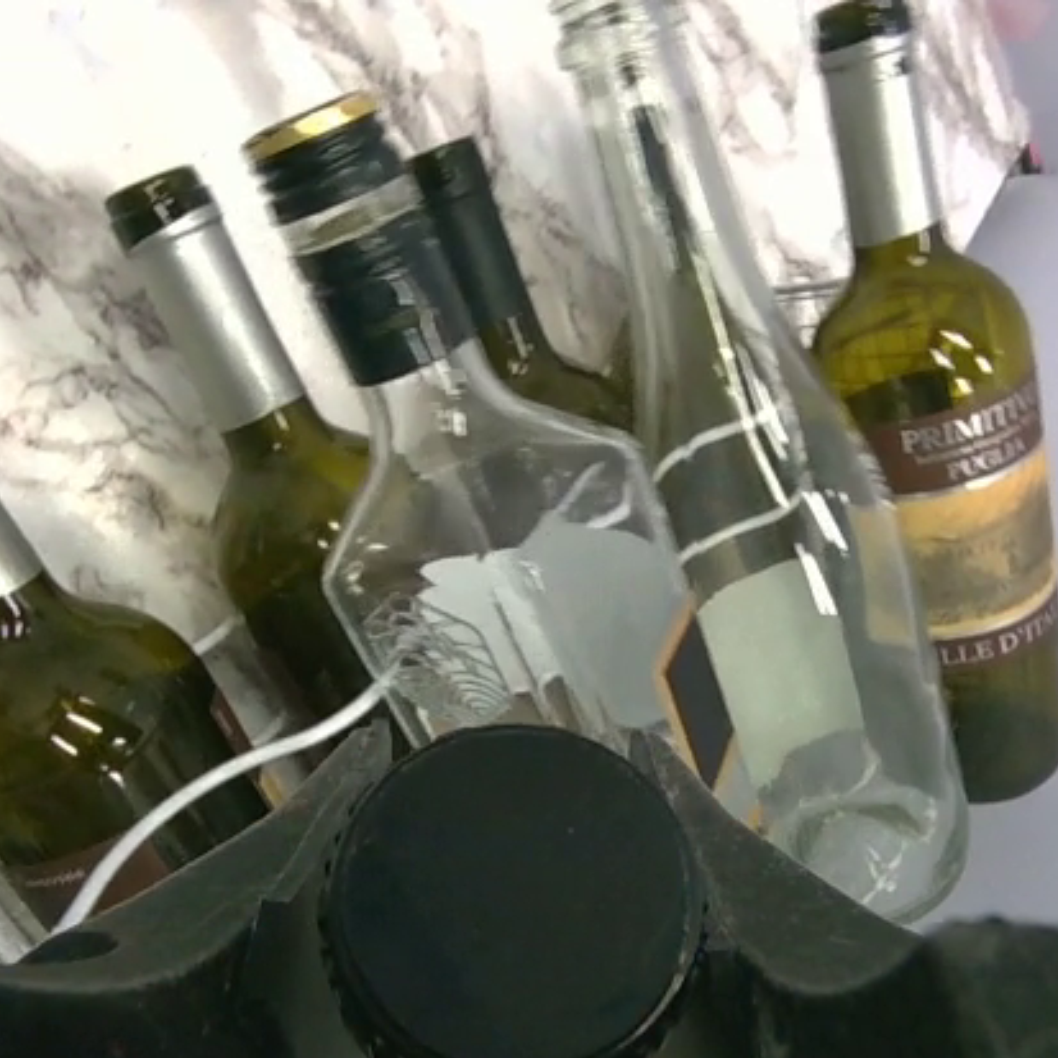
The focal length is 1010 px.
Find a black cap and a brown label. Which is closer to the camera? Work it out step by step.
Black cap: pixel (511, 903), depth: about 9.2 cm
Brown label: pixel (49, 885), depth: about 25.7 cm
Compare the depths: 9.2 < 25.7
Closer: black cap
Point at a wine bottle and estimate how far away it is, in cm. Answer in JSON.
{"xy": [926, 339], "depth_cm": 32.2}
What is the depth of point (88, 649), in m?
0.261
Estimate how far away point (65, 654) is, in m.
0.258
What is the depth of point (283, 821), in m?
0.106
